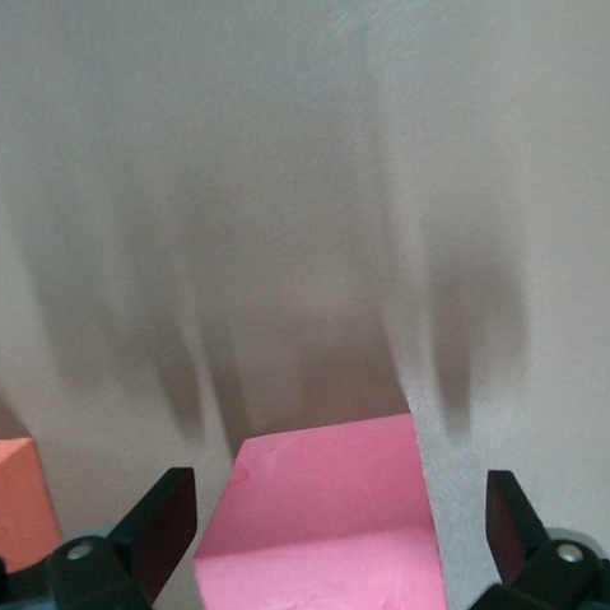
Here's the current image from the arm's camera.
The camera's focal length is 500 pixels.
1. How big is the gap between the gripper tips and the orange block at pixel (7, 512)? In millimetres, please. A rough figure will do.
Distance from the claw tips to the orange block at pixel (7, 512) is estimated at 106mm.
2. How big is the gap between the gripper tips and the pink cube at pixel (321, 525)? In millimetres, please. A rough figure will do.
Distance from the claw tips to the pink cube at pixel (321, 525) is estimated at 48mm.
